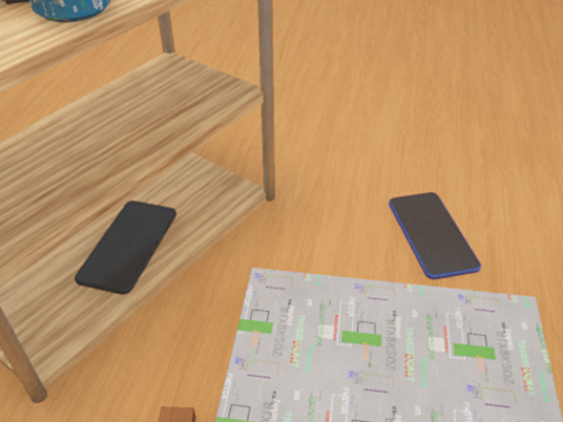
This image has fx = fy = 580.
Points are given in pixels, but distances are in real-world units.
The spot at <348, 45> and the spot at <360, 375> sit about 78.6 centimetres from each other.
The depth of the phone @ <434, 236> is 75.6 centimetres.
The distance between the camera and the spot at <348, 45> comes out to 116.6 centimetres.
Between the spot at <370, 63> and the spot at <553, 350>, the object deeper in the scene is the spot at <370, 63>.
